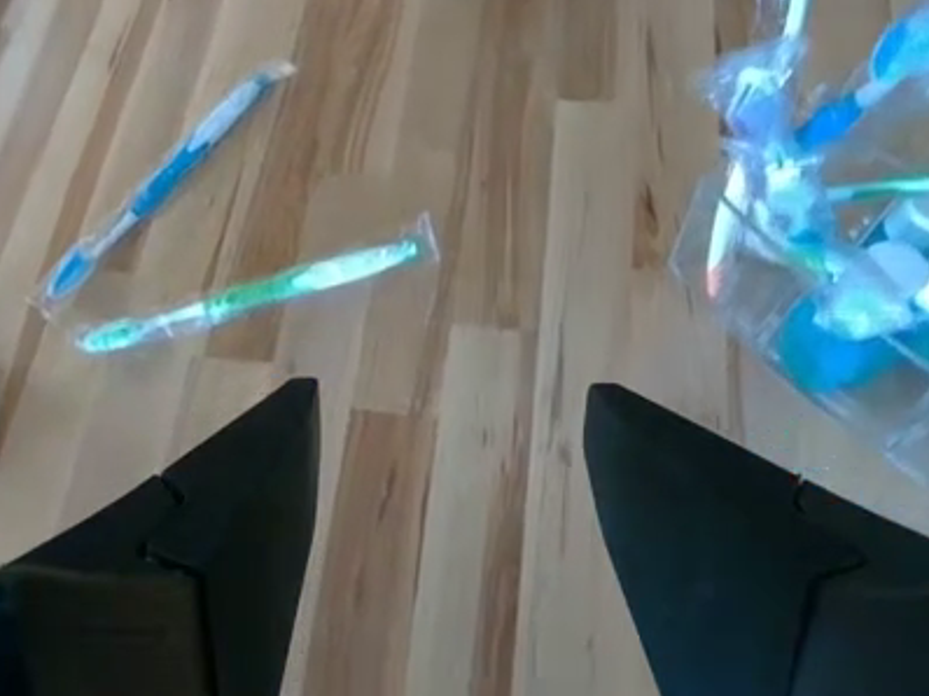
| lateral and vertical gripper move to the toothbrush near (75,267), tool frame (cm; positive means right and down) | -18.5, 7.6 |
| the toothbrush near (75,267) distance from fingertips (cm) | 36.9 |
